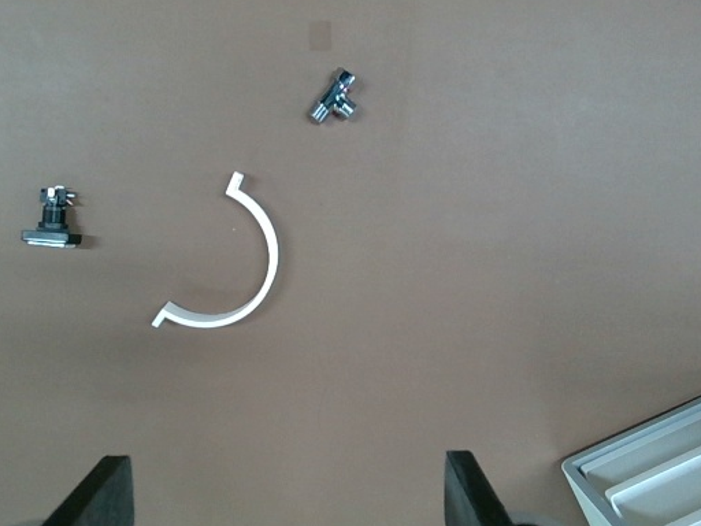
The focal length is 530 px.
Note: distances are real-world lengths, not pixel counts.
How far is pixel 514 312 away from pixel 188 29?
46.9 cm

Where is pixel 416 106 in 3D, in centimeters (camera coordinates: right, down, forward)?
(7.0, -16.6, 56.6)

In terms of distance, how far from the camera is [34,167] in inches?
21.99

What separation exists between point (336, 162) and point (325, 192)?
0.03 m

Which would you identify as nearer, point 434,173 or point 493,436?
point 434,173

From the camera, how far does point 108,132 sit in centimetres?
55.6

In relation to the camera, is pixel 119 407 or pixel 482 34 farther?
pixel 119 407

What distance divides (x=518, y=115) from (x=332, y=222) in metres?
0.23

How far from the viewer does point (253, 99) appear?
1.826ft

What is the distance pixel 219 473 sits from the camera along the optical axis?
2.080 feet

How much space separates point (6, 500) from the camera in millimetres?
629

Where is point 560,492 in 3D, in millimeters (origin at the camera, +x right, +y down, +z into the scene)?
(256, 280, 656)

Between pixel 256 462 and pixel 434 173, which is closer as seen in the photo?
pixel 434 173

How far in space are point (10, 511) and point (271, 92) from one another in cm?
59.9

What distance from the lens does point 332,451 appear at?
0.64 metres

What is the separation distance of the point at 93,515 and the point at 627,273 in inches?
24.24

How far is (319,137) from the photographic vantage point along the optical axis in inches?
22.34

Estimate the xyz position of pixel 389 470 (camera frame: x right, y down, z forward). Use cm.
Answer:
(4.7, 25.1, 64.2)

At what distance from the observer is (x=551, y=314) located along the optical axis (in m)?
0.61

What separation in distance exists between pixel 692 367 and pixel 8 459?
822mm

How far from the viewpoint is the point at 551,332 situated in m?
0.62
